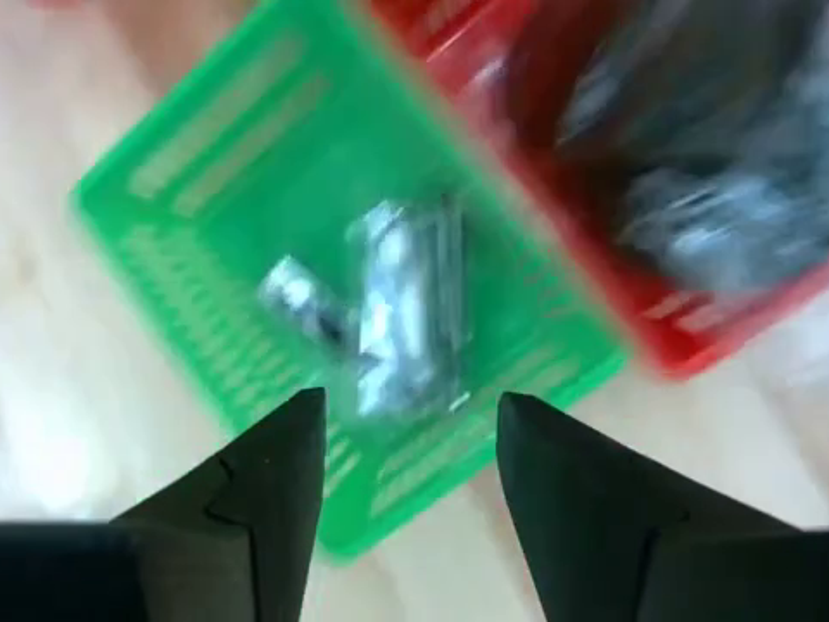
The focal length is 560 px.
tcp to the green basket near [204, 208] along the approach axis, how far 135 millimeters.
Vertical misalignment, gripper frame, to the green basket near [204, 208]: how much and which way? 15 millimeters up.
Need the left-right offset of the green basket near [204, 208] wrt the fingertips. 74 millimeters to the left.
